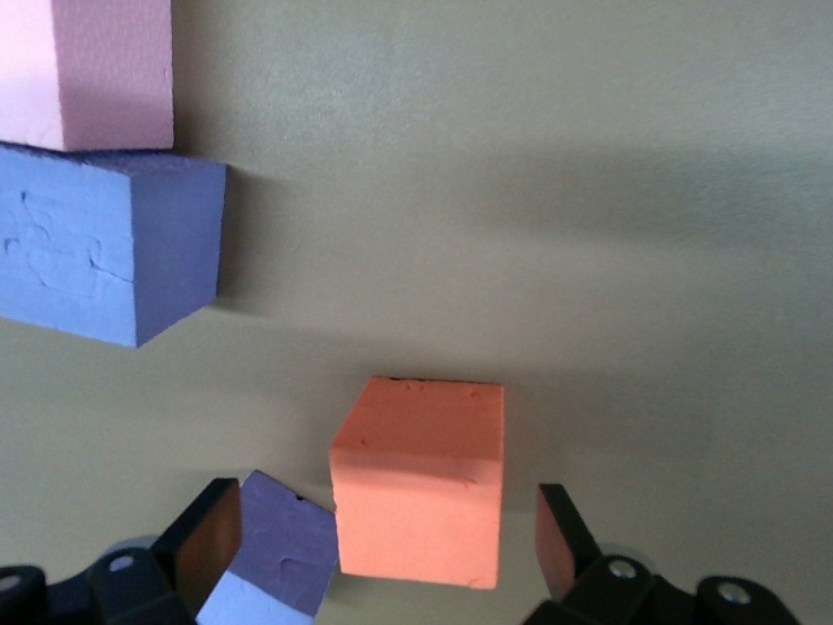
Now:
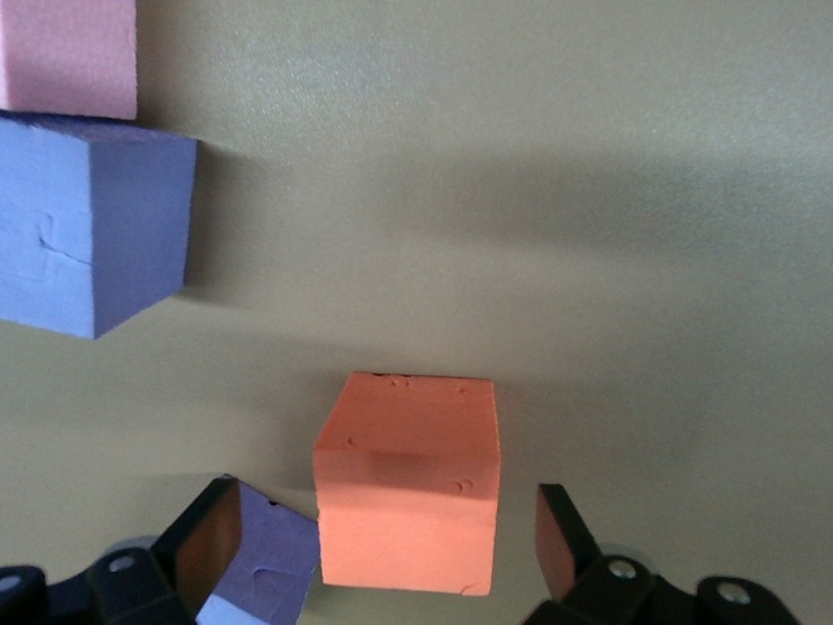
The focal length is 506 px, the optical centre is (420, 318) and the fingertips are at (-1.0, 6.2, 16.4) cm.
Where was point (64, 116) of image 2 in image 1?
[110, 151]
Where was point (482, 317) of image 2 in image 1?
[492, 324]
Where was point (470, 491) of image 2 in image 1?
[475, 490]
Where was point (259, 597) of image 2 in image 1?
[285, 583]
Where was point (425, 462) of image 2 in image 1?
[432, 462]
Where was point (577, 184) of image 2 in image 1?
[586, 180]
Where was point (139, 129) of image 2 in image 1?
[175, 158]
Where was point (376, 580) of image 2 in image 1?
[388, 571]
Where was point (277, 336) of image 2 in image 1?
[301, 342]
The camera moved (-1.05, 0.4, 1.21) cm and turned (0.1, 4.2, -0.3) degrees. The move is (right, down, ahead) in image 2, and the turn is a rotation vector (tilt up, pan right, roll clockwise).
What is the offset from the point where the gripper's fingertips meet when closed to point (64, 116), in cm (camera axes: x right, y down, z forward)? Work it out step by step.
In image 1: (110, 151)
Lens distortion: small
With the camera's turn undone = (110, 151) rotated by (-0.1, -4.2, 0.3) degrees = (58, 142)
Disparity in y = 142 - 116 = 26 px
Pixels from centre = 142 - 318 = -176 px
Depth = (focal length * move down - pixels from centre * move ahead) / disparity = (506 * 0.4 - (-176) * 1.21) / 26 = (202.4 - (-212.96)) / 26 = 415.36 / 26 = 16.0 cm
Right of the camera = (x - centre x) * depth / focal length = (64 - 420) * 16.0 / 506 = -11.3 cm
Down from the camera = (y - centre y) * depth / focal length = (116 - 318) * 16.0 / 506 = -6.4 cm
Offset = (right, down, depth) - fingertips = (-11.3, -6.4, 16.0) - (-1.0, 6.2, 16.4) = (-10.3, -12.6, -0.4) cm
Between the fingers? no
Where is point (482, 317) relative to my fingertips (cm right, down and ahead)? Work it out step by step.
In image 1: (492, 324)
Lens distortion: small
With the camera's turn undone = (492, 324) rotated by (-0.1, -4.2, 0.3) degrees = (454, 325)
Disparity in x = 454 - 482 = -28 px
Pixels from centre = 454 - 420 = 34 px
Depth = (focal length * move right - pixels from centre * move ahead) / disparity = (506 * (-1.05) - 34 * 1.21) / (-28) = (-531.3 - 41.14) / (-28) = -572.44 / (-28) = 20.4 cm
Right of the camera = (x - centre x) * depth / focal length = (482 - 420) * 20.4 / 506 = 2.5 cm
Down from the camera = (y - centre y) * depth / focal length = (317 - 318) * 20.4 / 506 = 0.0 cm
Offset = (right, down, depth) - fingertips = (2.5, 0.0, 20.4) - (-1.0, 6.2, 16.4) = (3.5, -6.2, 4.0) cm
Between the fingers? no
